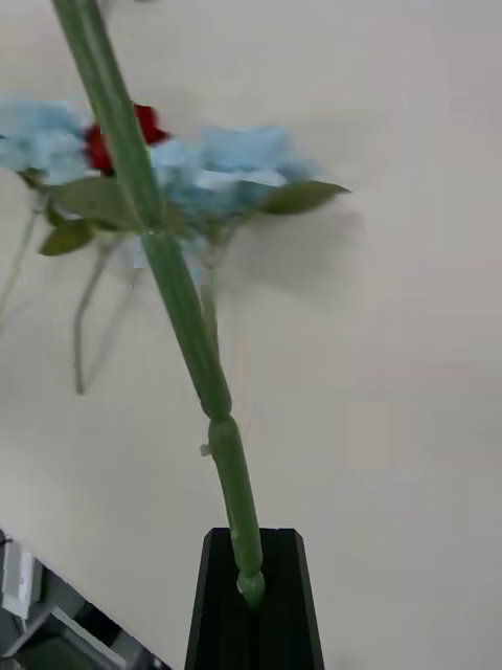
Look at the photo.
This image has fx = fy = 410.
### Could you work out the distance between the surface at (x=316, y=537) and the surface at (x=63, y=126), in m?
My estimate is 0.432 metres.

### Report the depth value at the surface at (x=360, y=588). (Unit: m)
Somewhere near 0.335 metres.

### What is the depth value of the surface at (x=63, y=126), in m?
It's about 0.375 metres away.

